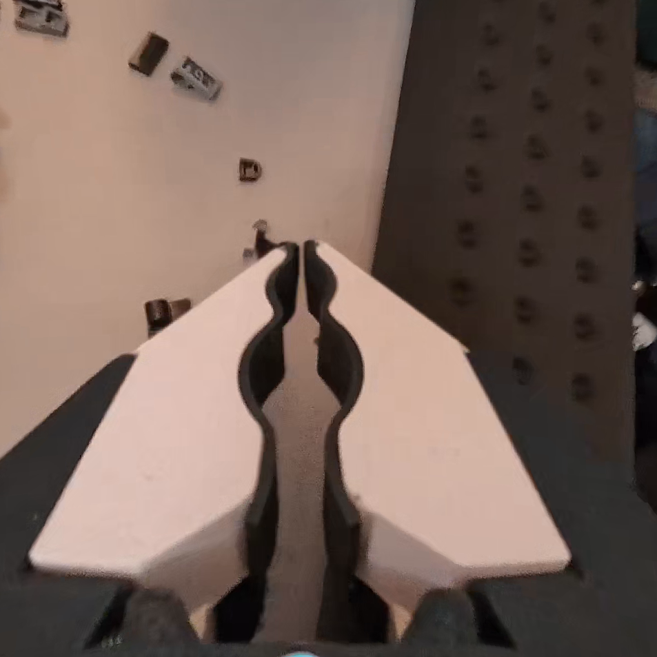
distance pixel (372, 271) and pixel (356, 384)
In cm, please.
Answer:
11.1 cm
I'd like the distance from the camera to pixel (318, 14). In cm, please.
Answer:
22.2 cm
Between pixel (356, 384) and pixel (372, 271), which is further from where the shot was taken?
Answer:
Pixel (372, 271)
